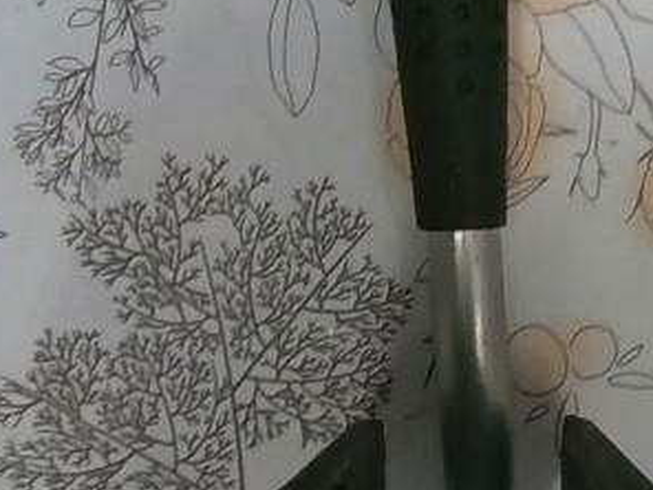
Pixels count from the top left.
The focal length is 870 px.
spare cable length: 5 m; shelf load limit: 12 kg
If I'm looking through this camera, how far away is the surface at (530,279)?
14.6 centimetres

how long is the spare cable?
5 m

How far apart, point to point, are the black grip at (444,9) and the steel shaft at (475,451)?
7.0 centimetres

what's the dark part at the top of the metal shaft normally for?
holding it by hand

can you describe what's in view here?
a tool or utensil with a dark handle and a shiny metal shaft lies on a pale surface printed with line drawings of plants. some of the drawings have soft orange patches. two dark gripper fingertips poke in at the bottom edge, one on each side of the shaft.

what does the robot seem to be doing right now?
lining up to grasp the metal shaft

